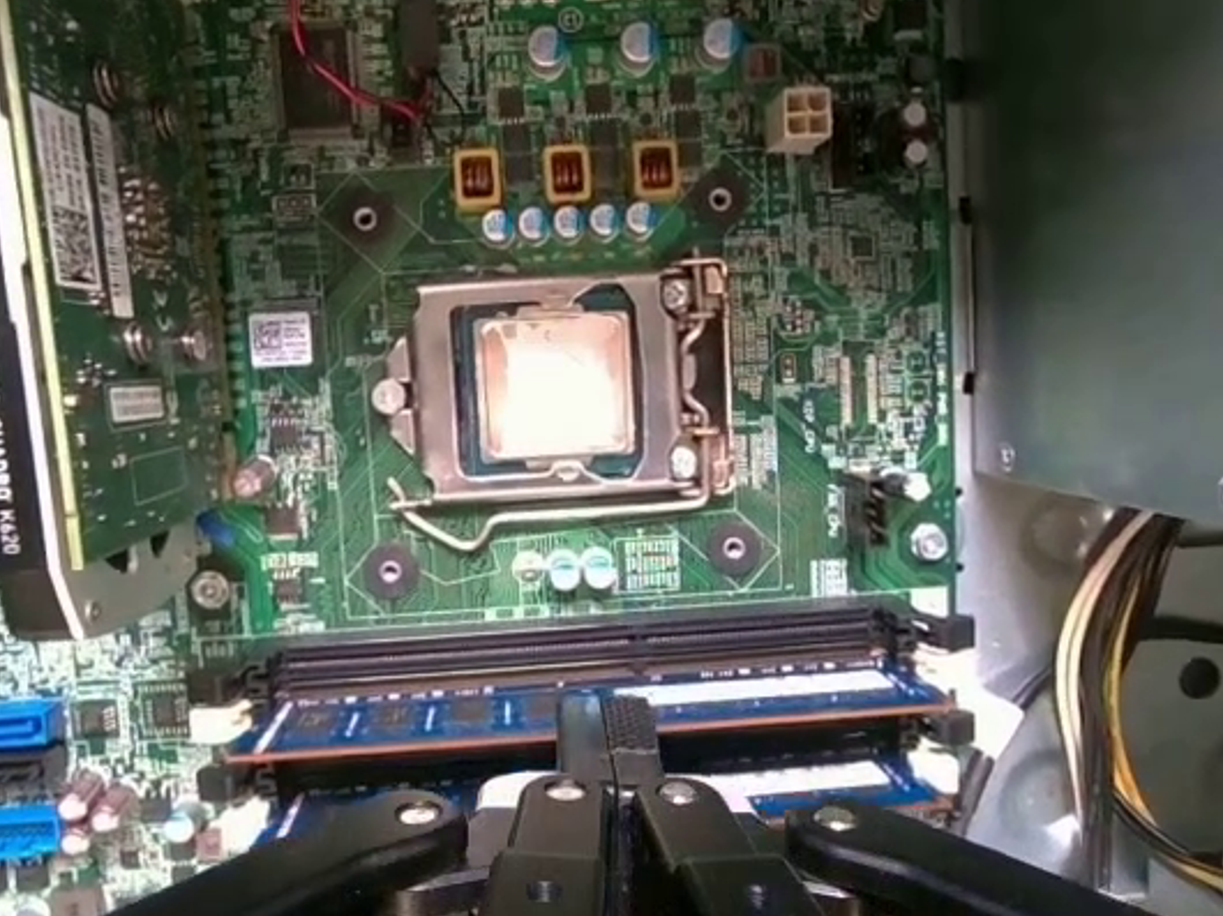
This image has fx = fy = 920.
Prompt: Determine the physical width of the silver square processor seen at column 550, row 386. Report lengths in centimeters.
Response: Approximately 3.2 cm.

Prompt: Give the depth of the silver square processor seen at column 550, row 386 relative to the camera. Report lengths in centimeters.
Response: Its depth is about 19.1 cm.

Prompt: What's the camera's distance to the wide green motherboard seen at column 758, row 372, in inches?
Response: The wide green motherboard seen at column 758, row 372 sits about 7.8 in away.

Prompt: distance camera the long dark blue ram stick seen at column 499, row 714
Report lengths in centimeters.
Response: Somewhere near 18.3 cm.

